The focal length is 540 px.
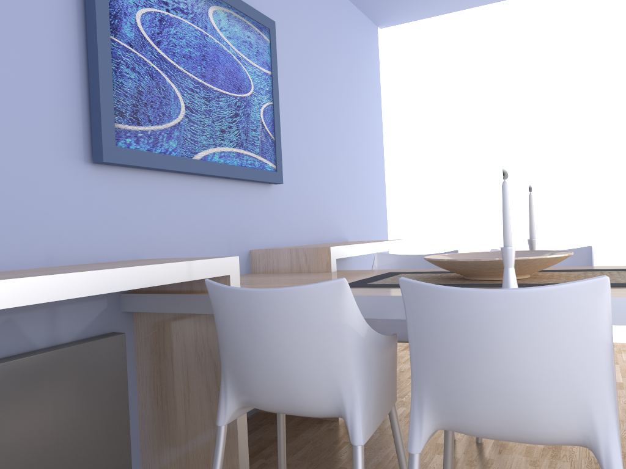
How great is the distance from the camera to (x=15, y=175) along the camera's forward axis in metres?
1.67

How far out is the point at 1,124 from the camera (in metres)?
1.64

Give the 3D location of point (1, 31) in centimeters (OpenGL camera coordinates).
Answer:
(-95, 62, -165)

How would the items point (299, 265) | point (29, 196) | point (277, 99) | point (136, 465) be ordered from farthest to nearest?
point (277, 99)
point (299, 265)
point (136, 465)
point (29, 196)

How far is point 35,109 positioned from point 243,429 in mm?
1278

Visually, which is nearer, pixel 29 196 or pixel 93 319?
pixel 29 196

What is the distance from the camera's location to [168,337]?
2000 mm

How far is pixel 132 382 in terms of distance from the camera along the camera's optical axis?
6.76 ft

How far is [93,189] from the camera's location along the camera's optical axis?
1.94 metres

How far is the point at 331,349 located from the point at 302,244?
6.46 feet

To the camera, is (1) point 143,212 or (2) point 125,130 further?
(1) point 143,212

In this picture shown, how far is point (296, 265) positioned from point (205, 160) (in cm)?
69

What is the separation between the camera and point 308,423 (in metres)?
2.60

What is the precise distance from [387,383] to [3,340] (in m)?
1.14

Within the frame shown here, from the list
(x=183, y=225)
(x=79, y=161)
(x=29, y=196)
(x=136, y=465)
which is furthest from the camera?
(x=183, y=225)

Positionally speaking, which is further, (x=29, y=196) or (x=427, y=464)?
(x=427, y=464)

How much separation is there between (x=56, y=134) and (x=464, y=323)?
1445 millimetres

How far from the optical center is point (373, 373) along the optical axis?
4.79ft

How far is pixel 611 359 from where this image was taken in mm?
1130

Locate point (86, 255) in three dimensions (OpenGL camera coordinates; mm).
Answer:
(-792, -74, -1897)

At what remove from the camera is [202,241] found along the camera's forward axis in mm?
2467

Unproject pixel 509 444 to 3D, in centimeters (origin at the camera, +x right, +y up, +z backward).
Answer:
(81, -86, -223)

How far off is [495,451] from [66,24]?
226 centimetres
